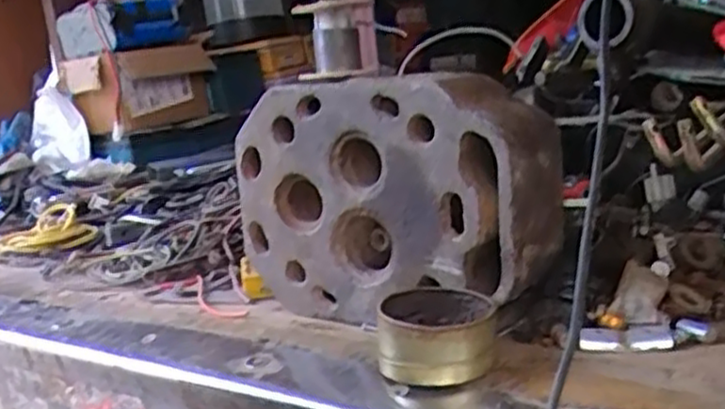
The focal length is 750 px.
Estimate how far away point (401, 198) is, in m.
0.462
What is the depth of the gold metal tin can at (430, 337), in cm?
41.8
